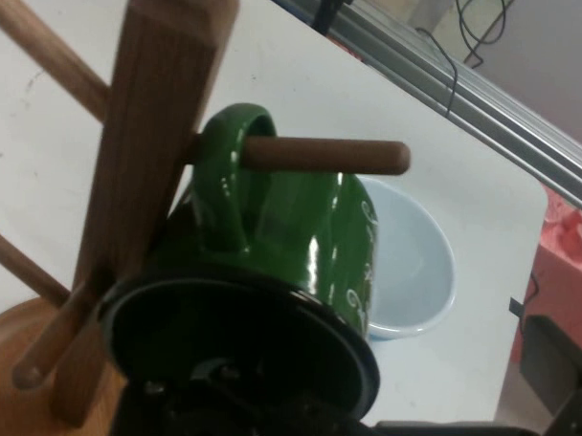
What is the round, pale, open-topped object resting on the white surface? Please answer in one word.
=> Bowl
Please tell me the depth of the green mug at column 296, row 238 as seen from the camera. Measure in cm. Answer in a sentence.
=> The camera's distance to the green mug at column 296, row 238 comes out to 17.7 cm.
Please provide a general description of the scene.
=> A green mug with a dark rim hangs by its handle from a wooden rack with several pegs. A pale bowl sits behind it on a white table. A metal rail and some dark cables are visible beyond the table.
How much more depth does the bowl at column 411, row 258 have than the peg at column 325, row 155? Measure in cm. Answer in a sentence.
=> How much farther the bowl at column 411, row 258 is than the peg at column 325, row 155 from the camera: 34.7 cm.
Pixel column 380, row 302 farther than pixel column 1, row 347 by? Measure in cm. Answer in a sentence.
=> The front-to-back separation from pixel column 1, row 347 back to pixel column 380, row 302 is 12.8 cm.
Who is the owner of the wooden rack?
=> The photo cannot show that.
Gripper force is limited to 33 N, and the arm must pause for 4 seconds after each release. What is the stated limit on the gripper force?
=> 33 N
